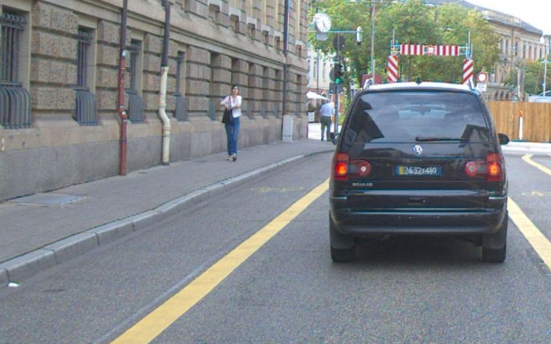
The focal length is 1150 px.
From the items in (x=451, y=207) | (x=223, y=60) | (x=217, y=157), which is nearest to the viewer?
(x=451, y=207)

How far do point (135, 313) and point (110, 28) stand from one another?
12997mm

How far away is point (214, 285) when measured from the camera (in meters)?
10.2

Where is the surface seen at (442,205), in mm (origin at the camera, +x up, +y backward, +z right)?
(-299, -10462, 1514)

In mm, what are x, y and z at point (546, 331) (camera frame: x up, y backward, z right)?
(-1038, -7684, 1821)

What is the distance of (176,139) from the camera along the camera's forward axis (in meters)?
27.0

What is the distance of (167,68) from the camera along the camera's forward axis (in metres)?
25.7

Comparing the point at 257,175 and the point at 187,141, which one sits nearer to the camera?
the point at 257,175

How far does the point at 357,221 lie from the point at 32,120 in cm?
827

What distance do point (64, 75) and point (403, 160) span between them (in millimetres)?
9480

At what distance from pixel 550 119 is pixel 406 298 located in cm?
5016

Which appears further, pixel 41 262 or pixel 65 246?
pixel 65 246

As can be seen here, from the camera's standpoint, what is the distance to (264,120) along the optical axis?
41.1 metres

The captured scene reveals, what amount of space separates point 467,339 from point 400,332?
0.50m

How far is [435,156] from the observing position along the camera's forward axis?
34.4 feet

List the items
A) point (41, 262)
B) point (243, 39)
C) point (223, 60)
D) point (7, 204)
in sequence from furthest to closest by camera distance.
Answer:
point (243, 39), point (223, 60), point (7, 204), point (41, 262)

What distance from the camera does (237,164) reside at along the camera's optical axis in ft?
92.3

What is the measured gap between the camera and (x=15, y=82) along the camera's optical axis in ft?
56.3

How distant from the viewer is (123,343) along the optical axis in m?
7.76

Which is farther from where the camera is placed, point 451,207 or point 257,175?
point 257,175

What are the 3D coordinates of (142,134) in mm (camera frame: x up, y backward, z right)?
(730, -23734, -2629)

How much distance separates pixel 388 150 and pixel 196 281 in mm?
2036

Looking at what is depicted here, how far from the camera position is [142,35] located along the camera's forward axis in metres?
24.2
